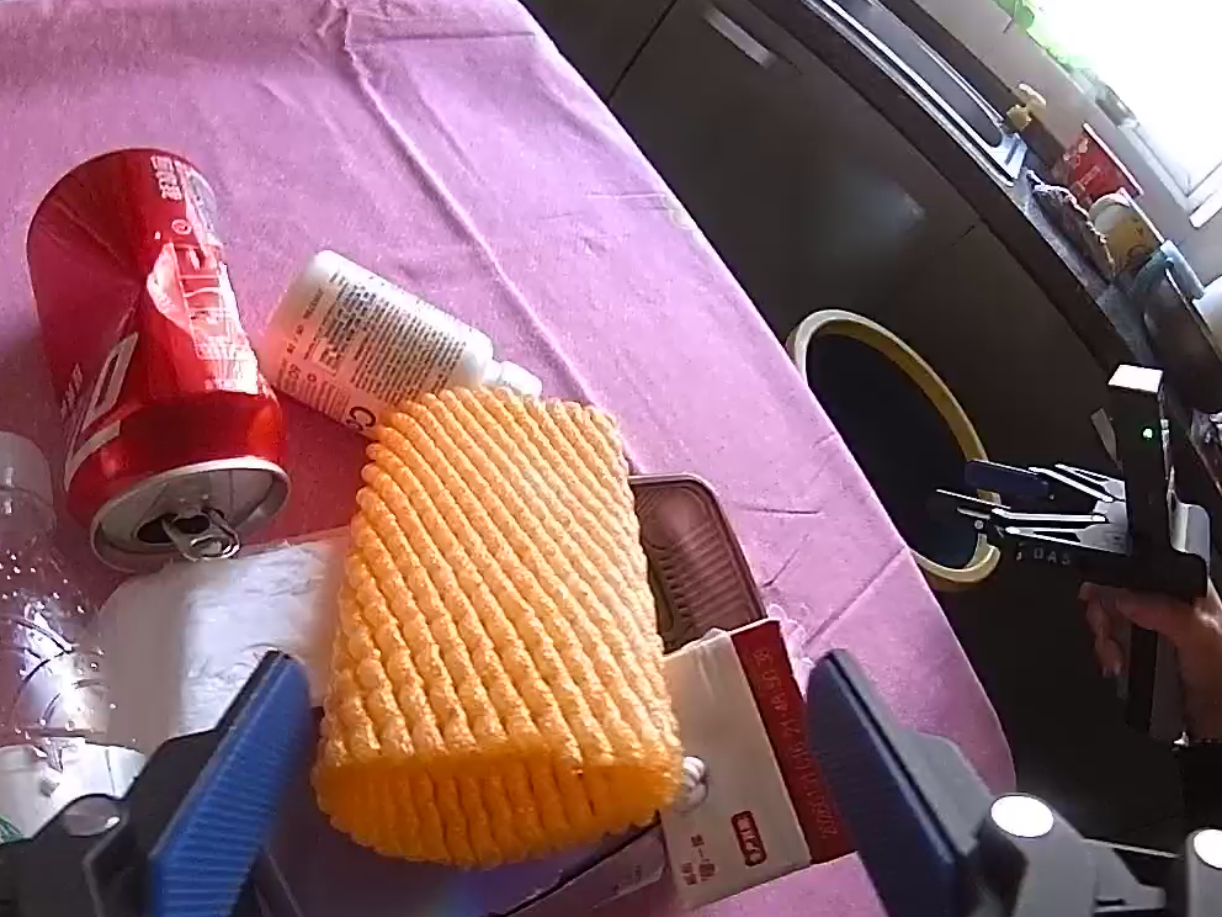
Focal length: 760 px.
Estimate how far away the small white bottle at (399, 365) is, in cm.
23.1
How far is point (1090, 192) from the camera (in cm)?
80.9
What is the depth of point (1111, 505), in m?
0.351
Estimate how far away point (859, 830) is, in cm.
8.6
